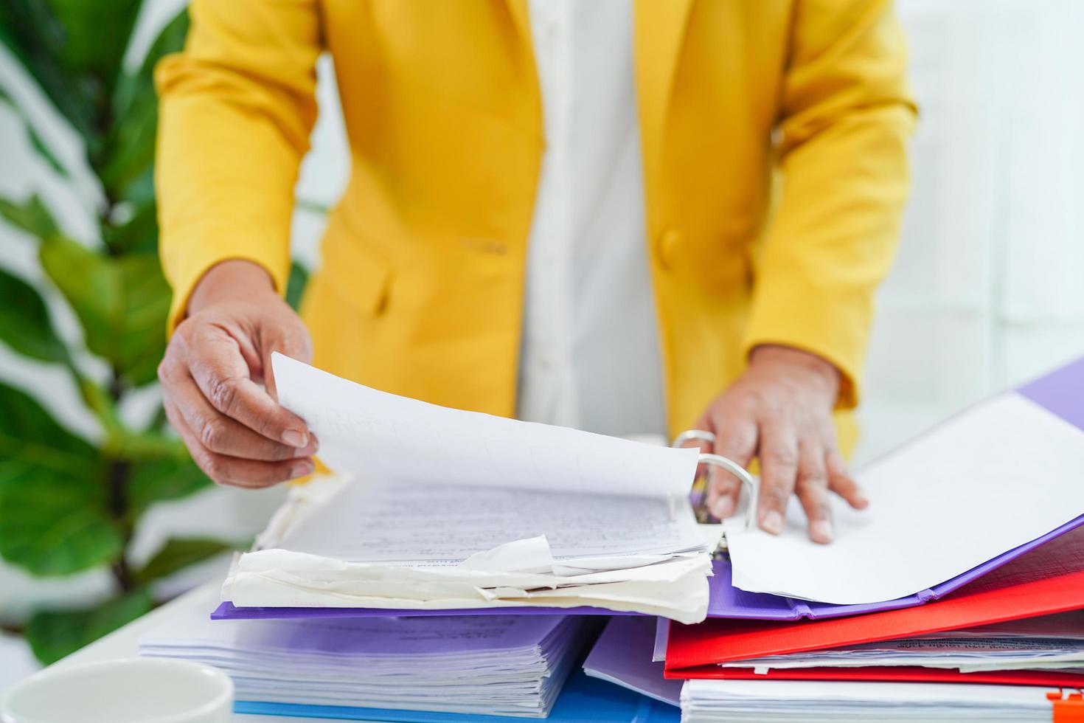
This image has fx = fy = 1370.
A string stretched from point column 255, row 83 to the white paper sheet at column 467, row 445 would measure 0.430 metres.
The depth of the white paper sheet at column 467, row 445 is 0.645 metres.
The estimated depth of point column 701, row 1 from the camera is 0.951 metres.
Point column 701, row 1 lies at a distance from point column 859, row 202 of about 0.177 metres.
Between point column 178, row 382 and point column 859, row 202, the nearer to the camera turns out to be point column 178, row 382.
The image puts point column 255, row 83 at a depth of 0.965 metres.
